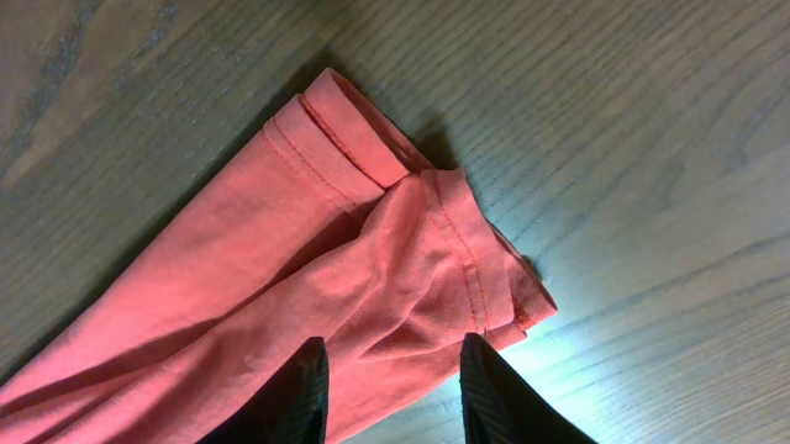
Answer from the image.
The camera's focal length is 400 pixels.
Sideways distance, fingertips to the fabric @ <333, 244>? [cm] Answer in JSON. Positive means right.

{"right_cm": -2.6}

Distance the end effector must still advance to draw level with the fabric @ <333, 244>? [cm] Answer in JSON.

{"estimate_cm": 8.7}

